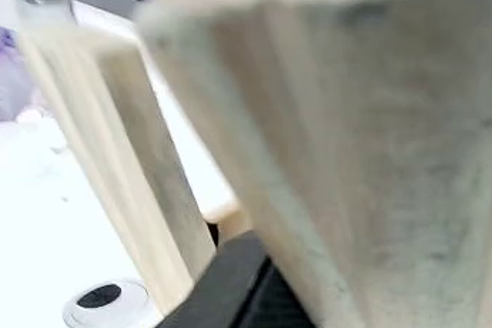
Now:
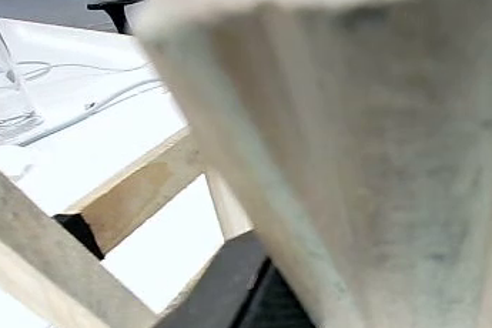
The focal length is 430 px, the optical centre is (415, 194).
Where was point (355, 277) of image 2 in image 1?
on the gripper
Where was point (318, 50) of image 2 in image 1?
on the gripper
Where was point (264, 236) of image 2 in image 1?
on the gripper
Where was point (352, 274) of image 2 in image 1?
on the gripper
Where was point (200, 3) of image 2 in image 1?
on the gripper
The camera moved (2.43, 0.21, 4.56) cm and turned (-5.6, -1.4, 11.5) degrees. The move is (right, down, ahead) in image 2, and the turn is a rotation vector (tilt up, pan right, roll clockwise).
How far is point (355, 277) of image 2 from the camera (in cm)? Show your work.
Same point in image 1: it moves with the camera, so can't triangulate
Depth by eye ~ 6.2 cm
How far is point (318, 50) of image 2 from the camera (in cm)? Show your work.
Same point in image 1: it moves with the camera, so can't triangulate
Depth by eye ~ 4.0 cm
